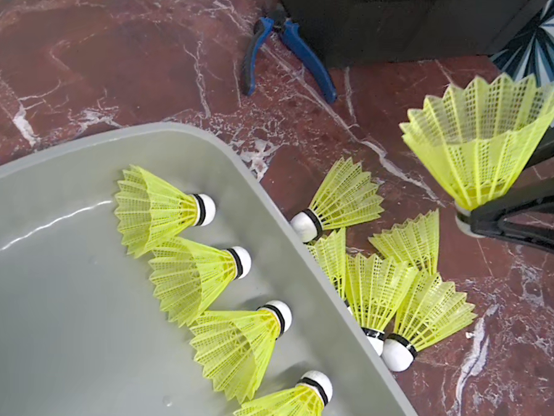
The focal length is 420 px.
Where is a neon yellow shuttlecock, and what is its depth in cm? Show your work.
Pixel: (235, 338)
Edge pixels: (195, 320), (270, 358)
Span in pixels = √((270 - 195)² + (358 - 320)²) = 84 px
Actual span ≈ 5.9 cm
Distance from the camera = focal length · actual span / span in pixels = 420 · 5.9 / 84 = 29.5 cm
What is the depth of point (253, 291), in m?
0.354
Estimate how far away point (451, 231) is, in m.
0.448
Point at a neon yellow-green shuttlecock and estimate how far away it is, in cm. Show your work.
Pixel: (474, 133)
Edge pixels: (459, 88), (523, 167)
Span in pixels = √((523 - 459)² + (167 - 88)²) = 102 px
Actual span ≈ 5.3 cm
Distance from the camera = focal length · actual span / span in pixels = 420 · 5.3 / 102 = 21.8 cm
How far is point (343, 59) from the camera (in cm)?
50.2
